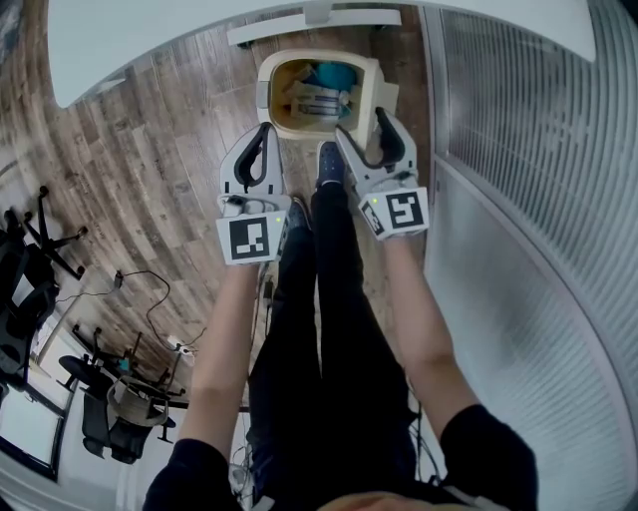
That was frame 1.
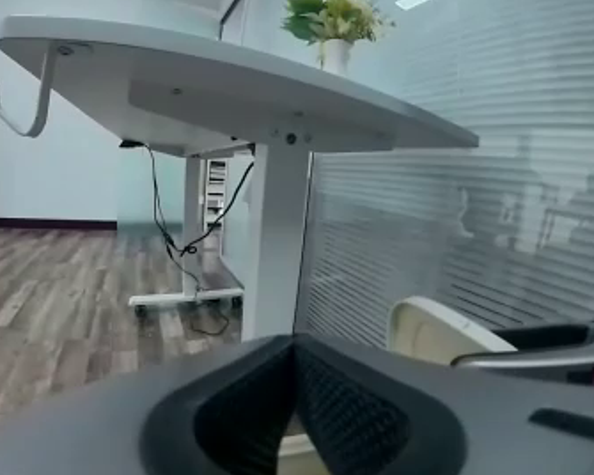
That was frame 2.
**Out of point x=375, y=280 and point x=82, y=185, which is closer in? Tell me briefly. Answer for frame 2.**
Point x=375, y=280, I think.

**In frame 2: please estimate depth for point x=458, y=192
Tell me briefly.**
Depth: 53.1 centimetres.

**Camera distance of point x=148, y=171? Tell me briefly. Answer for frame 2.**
Around 217.2 centimetres.

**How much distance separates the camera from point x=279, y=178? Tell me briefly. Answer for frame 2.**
Close to 32.1 centimetres.

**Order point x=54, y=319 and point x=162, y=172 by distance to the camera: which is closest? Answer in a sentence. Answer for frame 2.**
Point x=54, y=319 sits closer.

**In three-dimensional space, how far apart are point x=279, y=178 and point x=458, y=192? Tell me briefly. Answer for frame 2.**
roughly 43.1 centimetres

